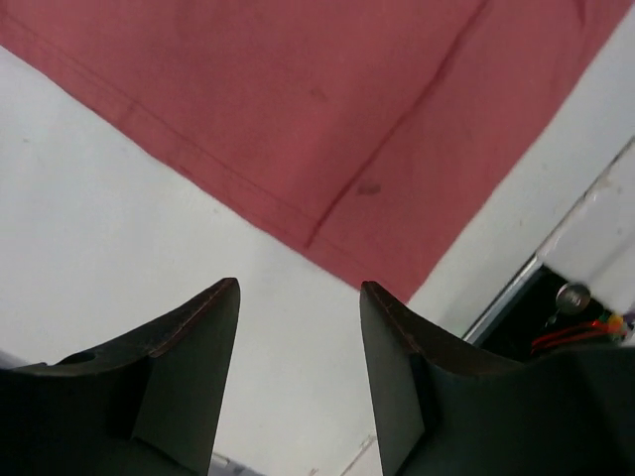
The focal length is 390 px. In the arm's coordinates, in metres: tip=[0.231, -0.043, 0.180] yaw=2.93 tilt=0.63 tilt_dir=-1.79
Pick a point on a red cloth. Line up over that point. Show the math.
Red cloth: pixel (355, 124)
Spot straight below the gripper: (306, 212)
Gap right in the picture ≈ 0.038 m
Gap up in the picture ≈ 0.067 m
Picture right, in the arm's axes = (cos(yaw), sin(yaw)) = (cos(2.93), sin(2.93)) = (-0.978, 0.210)
Picture up, in the arm's axes = (-sin(yaw), cos(yaw)) = (-0.210, -0.978)
Move = gap right × picture right + gap up × picture up = 0.038 × (-0.978, 0.210) + 0.067 × (-0.210, -0.978) = (-0.051, -0.058) m
New position = tip + move = (0.231, -0.043) + (-0.051, -0.058) = (0.180, -0.101) m
Distance to move = √((-0.051)² + (-0.058)²) = 0.077 m
Lined up before the move (within 0.02 m)? 0.077 ≥ 0.02, so no
